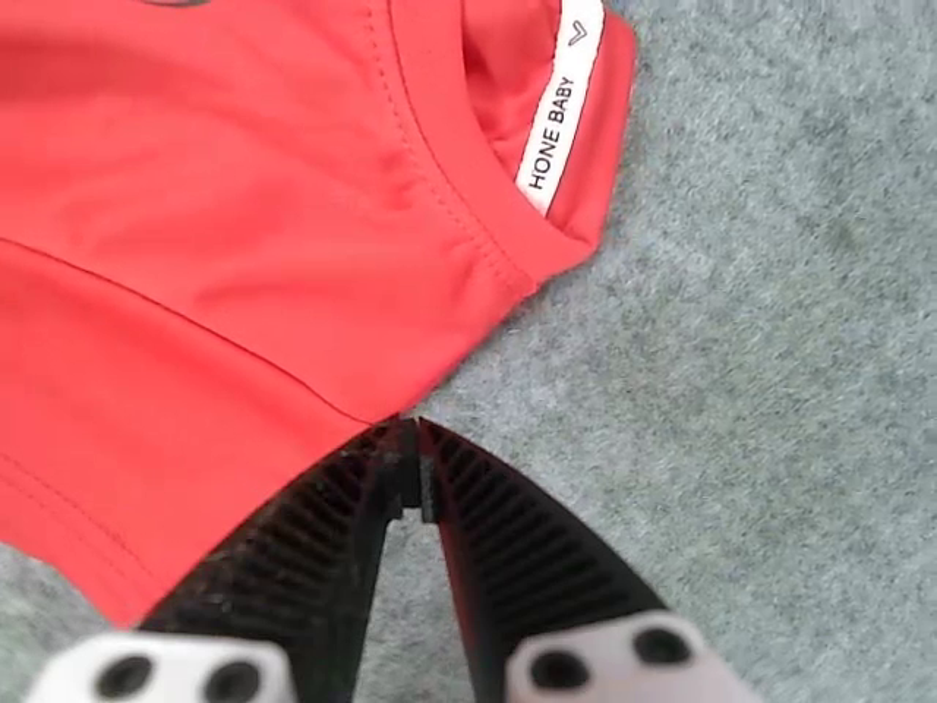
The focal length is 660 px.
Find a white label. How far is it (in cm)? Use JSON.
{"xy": [558, 113], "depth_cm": 16.4}
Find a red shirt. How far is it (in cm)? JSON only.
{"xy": [268, 220], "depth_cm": 16.9}
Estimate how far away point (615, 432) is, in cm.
20.5
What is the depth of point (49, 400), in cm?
18.0
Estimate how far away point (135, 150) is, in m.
0.165
